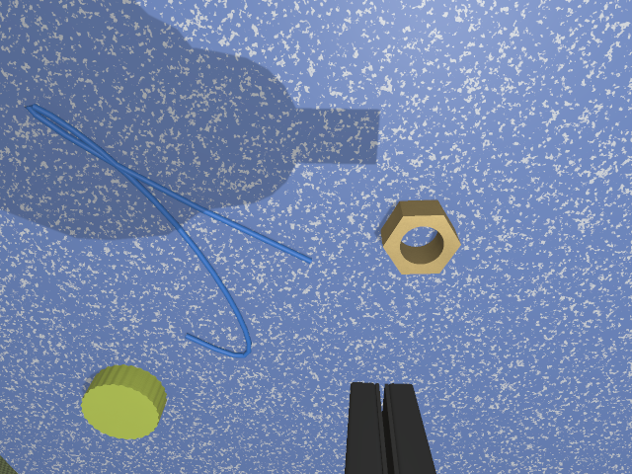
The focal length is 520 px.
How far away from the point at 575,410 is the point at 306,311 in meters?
0.215

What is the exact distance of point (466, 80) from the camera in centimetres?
26.9

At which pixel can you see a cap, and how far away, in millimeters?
(124, 402), 368 millimeters

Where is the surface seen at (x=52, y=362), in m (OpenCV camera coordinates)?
(-0.193, 0.093, 0.379)

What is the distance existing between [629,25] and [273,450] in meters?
0.372

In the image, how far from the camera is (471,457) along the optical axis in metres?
0.410

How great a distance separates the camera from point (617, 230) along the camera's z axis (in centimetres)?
30.8

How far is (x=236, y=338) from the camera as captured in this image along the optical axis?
36.0cm

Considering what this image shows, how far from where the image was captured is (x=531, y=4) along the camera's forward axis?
25.0cm

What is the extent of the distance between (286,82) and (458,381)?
0.791 feet

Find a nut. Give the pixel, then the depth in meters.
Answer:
(424, 254), 0.309 meters

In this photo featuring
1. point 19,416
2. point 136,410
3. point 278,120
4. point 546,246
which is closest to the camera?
point 278,120

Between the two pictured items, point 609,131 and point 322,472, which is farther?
point 322,472

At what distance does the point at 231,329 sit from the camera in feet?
1.170

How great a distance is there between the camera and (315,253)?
32.4 cm

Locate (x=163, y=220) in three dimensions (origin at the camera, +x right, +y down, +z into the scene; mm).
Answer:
(-94, -10, 317)

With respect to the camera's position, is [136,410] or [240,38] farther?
[136,410]

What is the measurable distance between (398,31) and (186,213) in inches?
6.29

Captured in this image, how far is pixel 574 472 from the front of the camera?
0.413 meters
